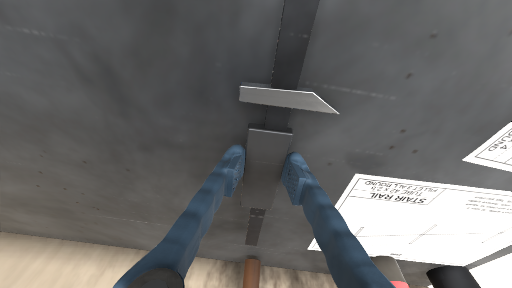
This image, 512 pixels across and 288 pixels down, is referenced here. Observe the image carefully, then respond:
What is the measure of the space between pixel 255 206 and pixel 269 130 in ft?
0.345

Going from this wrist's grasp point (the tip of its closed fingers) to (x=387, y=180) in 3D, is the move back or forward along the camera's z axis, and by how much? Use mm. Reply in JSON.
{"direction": "forward", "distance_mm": 46}

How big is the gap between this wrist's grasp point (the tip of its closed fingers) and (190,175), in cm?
11.3

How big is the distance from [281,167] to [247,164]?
31 mm

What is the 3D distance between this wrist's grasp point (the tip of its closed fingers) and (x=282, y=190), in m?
0.087

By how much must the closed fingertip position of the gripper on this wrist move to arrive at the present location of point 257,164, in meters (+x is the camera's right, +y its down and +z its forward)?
(-0.006, 0.000, -0.004)

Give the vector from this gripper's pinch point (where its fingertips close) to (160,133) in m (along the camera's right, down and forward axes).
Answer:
(-0.109, -0.030, 0.024)

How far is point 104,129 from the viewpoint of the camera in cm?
20.1

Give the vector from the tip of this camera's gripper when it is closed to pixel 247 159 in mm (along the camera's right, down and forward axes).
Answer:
(-15, -5, -8)

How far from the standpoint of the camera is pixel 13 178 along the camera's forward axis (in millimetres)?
269

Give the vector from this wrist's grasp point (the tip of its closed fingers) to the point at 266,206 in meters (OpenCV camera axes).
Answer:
(0.004, 0.051, 0.036)

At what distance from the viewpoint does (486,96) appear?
6.03 inches

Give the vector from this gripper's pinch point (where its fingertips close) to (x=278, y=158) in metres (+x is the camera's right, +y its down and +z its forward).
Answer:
(0.012, -0.006, -0.011)

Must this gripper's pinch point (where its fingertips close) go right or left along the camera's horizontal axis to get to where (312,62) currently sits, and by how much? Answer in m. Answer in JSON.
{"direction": "right", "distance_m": 0.037}

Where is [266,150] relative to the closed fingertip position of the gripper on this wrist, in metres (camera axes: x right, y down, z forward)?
(0.002, -0.014, -0.016)

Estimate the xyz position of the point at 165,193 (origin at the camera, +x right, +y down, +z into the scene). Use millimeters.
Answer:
(-129, 71, 268)

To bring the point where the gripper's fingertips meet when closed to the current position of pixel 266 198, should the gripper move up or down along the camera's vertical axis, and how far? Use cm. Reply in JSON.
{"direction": "down", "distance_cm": 4.0}

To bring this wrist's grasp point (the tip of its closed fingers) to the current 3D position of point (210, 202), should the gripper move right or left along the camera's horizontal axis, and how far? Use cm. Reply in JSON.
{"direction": "left", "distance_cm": 3.3}

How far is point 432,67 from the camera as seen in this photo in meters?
0.142
